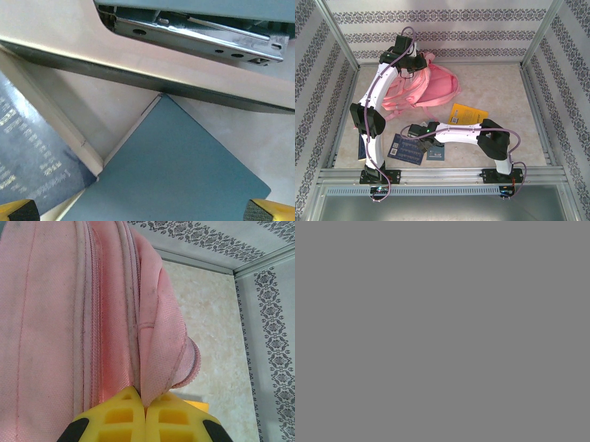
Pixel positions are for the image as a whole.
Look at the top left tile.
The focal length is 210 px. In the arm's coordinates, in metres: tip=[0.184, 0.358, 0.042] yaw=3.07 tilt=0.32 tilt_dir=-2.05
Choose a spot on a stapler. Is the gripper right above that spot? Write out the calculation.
Stapler: pixel (194, 29)
Going straight down, the gripper lands at: (136, 189)
Error right in the picture ≈ 0.025 m
Error up in the picture ≈ 0.081 m
Picture right, in the arm's axes = (cos(yaw), sin(yaw)) = (cos(3.07), sin(3.07)) = (-0.997, 0.072)
Picture up, in the arm's axes = (-sin(yaw), cos(yaw)) = (-0.072, -0.997)
Move = error right × picture right + error up × picture up = 0.025 × (-0.997, 0.072) + 0.081 × (-0.072, -0.997) = (-0.031, -0.079) m
Goal = tip + move = (0.184, 0.358) + (-0.031, -0.079) = (0.153, 0.279) m
Length of the move = √((-0.031)² + (-0.079)²) = 0.085 m
Lined up (within 0.02 m)? 0.085 ≥ 0.02, so no
